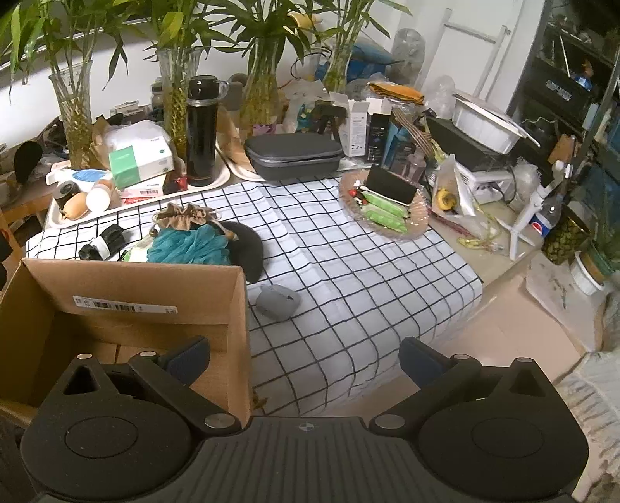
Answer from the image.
> What distance is the grey mouse seen at (277, 301) from the camera at?
0.418 metres
> Which one is closer to the lens, point (273, 64) or point (248, 231), in this image?
Point (248, 231)
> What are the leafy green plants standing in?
The leafy green plants are standing in clear glass vases.
> I want to know how far the checked cloth seen at (348, 263) is from the camera.
0.518 metres
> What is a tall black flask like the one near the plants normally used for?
Keeping drinks hot or cold
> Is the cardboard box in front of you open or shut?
The cardboard box is open at the top.
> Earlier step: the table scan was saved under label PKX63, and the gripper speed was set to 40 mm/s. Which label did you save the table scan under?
The table scan was saved under label PKX63.
> Give me the direct distance from the checked cloth seen at (348, 263) to point (383, 150).
0.426 metres
